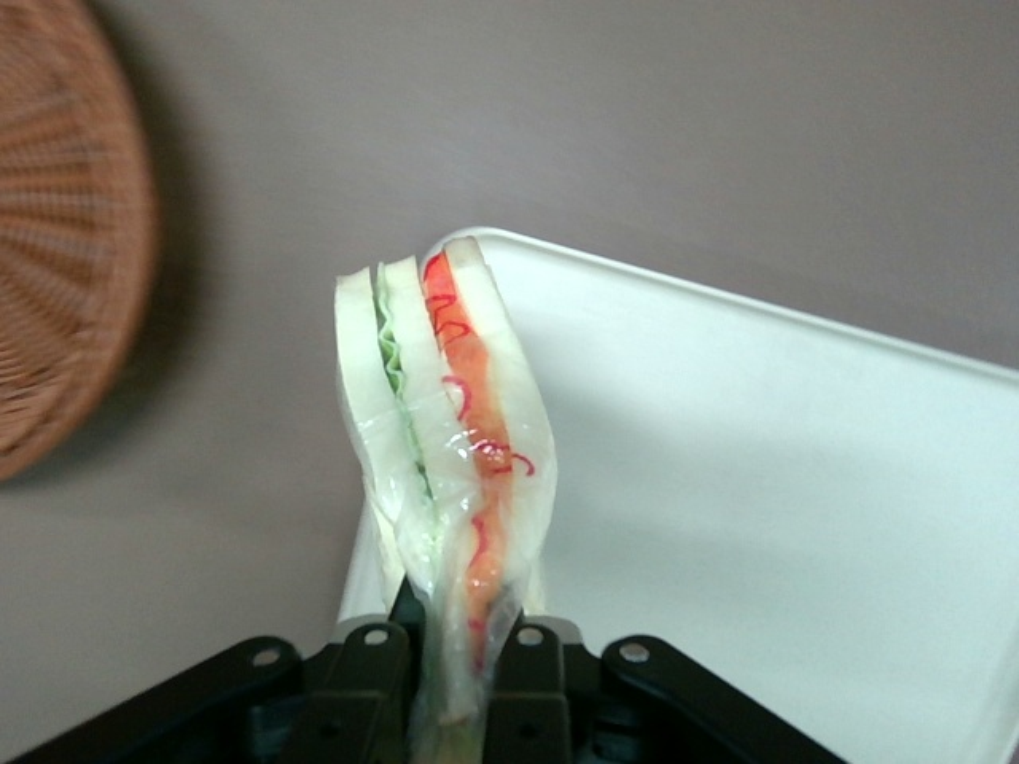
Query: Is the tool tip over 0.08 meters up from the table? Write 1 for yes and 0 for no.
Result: 1
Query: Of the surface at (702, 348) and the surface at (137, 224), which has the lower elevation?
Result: the surface at (702, 348)
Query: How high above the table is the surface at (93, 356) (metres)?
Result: 0.055 meters
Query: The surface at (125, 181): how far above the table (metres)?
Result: 0.058 meters
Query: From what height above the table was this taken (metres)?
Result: 0.325 meters
